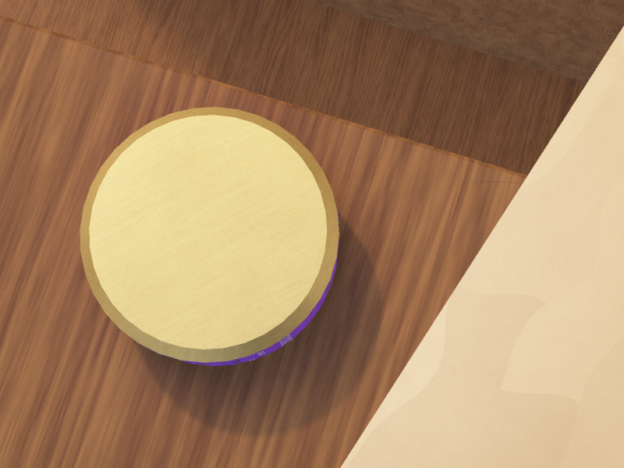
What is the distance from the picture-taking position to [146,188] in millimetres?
315

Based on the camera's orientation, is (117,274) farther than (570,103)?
No

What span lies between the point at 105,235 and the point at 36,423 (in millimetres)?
76

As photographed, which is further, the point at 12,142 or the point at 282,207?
the point at 12,142

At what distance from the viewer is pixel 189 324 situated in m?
0.308

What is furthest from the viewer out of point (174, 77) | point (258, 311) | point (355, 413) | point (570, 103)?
point (570, 103)

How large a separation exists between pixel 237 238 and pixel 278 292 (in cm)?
2.2

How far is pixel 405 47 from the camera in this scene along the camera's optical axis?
1154 millimetres

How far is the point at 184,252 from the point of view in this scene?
31.2cm

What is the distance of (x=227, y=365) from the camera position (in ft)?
1.116

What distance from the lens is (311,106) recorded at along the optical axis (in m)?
1.143

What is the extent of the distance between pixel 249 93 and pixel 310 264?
0.266ft

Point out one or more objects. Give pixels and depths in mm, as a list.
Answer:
- can (210, 236): 312 mm

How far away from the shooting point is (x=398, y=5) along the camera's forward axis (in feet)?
3.605

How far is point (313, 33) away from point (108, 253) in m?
0.884

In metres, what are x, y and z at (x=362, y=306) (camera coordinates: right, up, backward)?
(0.018, -0.026, -0.343)

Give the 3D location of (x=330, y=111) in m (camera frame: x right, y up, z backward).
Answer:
(0.022, 0.144, -1.141)

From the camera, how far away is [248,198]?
1.031 ft
